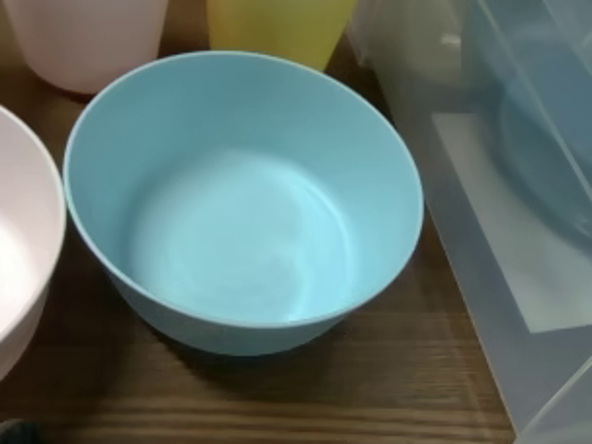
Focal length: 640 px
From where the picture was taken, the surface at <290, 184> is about 10.7 in away.
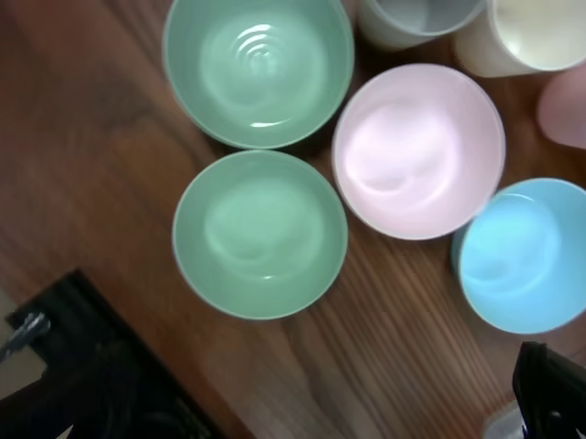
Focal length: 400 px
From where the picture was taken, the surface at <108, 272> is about 13.0 in away.
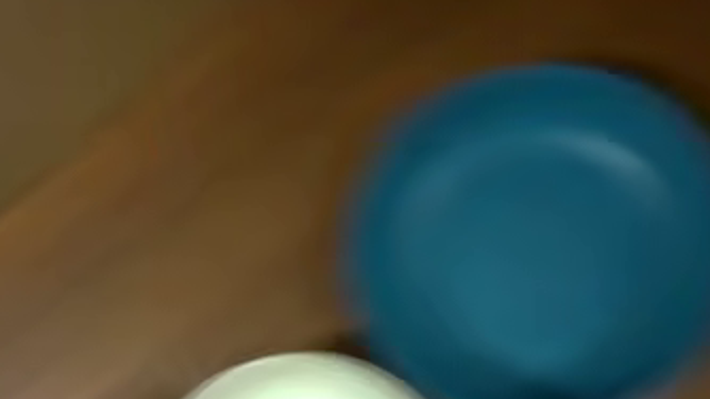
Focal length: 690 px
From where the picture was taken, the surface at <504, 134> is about 16.9 in away.
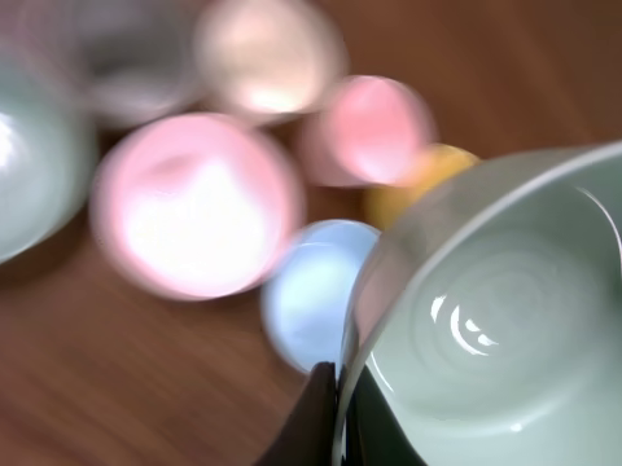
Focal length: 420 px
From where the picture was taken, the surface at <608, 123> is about 21.7 in away.
